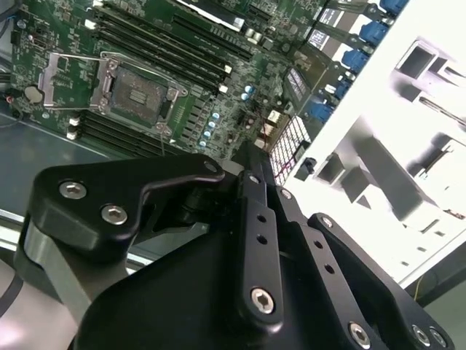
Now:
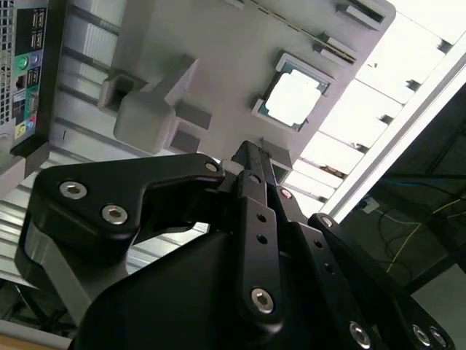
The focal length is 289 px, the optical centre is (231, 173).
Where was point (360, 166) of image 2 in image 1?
out of view
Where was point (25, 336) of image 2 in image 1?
hidden
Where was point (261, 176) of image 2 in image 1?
on the gripper
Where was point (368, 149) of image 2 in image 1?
out of view
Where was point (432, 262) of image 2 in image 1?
[458, 268]
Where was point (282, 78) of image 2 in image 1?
[444, 155]
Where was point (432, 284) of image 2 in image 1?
[458, 289]
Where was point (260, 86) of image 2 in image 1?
[420, 158]
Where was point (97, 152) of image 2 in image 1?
hidden
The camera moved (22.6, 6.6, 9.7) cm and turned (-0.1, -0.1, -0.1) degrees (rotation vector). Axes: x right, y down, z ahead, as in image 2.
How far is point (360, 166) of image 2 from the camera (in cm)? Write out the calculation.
In image 1: out of view, so can't triangulate
Estimated depth ~ 33.7 cm
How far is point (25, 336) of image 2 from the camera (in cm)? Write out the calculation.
In image 1: hidden, so can't triangulate
Estimated depth ~ 87.3 cm
